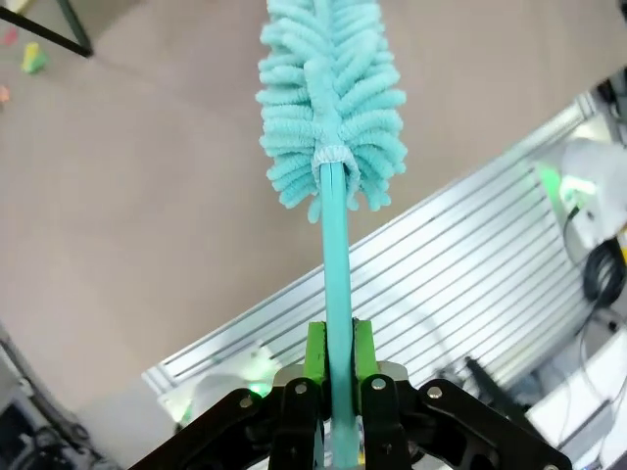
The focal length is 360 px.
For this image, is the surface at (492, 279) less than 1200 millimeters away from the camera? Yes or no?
yes
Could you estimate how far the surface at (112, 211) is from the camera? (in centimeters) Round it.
around 39 centimeters
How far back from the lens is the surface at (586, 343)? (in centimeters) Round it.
around 61 centimeters
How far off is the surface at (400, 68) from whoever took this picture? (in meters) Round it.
around 0.38 meters
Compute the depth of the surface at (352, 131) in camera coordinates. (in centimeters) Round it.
around 13 centimeters
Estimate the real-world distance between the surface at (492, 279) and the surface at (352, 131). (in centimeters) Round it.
around 57 centimeters
